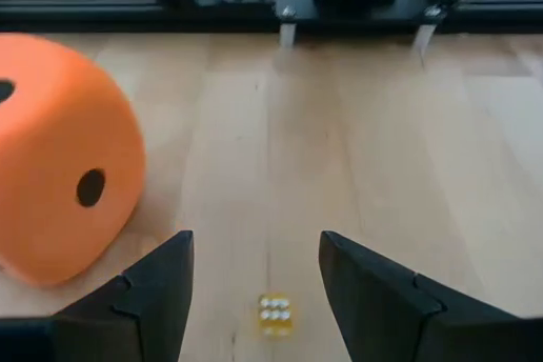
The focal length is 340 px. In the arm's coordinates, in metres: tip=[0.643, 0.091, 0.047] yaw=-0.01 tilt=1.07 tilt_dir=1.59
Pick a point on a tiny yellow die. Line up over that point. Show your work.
Tiny yellow die: at (276, 322)
Spot straight below the gripper: (259, 305)
Error right in the image ≈ 0.007 m
Error up in the image ≈ -0.008 m
Image right, in the arm's axes = (cos(yaw), sin(yaw)) = (cos(-0.01), sin(-0.01)) = (1.000, -0.010)
Image up, in the arm's axes = (-sin(yaw), cos(yaw)) = (0.010, 1.000)
Move = error right × image right + error up × image up = 0.007 × (1.000, -0.010) + (-0.008) × (0.010, 1.000) = (0.007, -0.008) m
New position = tip + move = (0.643, 0.091) + (0.007, -0.008) = (0.650, 0.083) m
Length of the move = √(0.007² + (-0.008)²) = 0.011 m
Lined up before the move (within 0.02 m)? 0.011 < 0.02, so yes
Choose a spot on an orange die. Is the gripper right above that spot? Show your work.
Orange die: at (18, 145)
Spot straight below the gripper: (259, 305)
Error right in the image ≈ -0.076 m
Error up in the image ≈ 0.023 m
Image right, in the arm's axes = (cos(yaw), sin(yaw)) = (cos(-0.01), sin(-0.01)) = (1.000, -0.010)
Image up, in the arm's axes = (-sin(yaw), cos(yaw)) = (0.010, 1.000)
Move = error right × image right + error up × image up = -0.076 × (1.000, -0.010) + 0.023 × (0.010, 1.000) = (-0.076, 0.024) m
New position = tip + move = (0.643, 0.091) + (-0.076, 0.024) = (0.567, 0.115) m
Length of the move = √((-0.076)² + 0.024²) = 0.080 m
Lined up (within 0.02 m)? 0.080 ≥ 0.02, so no
